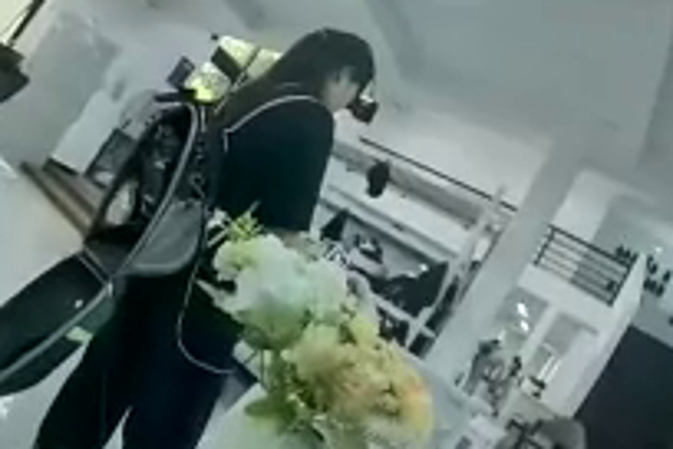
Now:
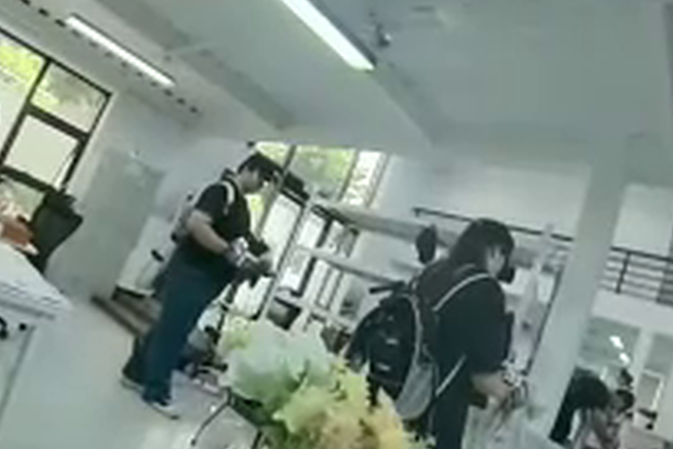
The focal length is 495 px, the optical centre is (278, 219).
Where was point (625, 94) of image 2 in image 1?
[608, 81]
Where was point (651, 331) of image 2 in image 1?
[558, 308]
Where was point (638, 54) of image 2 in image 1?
[634, 47]
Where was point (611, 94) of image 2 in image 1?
[595, 77]
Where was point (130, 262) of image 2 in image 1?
[69, 134]
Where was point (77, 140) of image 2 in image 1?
out of view
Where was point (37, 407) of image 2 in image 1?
out of view
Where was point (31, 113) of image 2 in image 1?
out of view
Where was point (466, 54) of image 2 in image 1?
out of view
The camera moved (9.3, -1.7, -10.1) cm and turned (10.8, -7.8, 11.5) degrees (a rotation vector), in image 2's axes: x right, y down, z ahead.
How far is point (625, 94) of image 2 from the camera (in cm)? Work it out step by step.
In image 1: (608, 81)
Lens distortion: too large to triangulate
Depth by eye ≈ 261.4 cm
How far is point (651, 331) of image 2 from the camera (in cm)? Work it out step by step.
In image 1: (558, 308)
Lens distortion: too large to triangulate
Depth by eye ≈ 602.3 cm
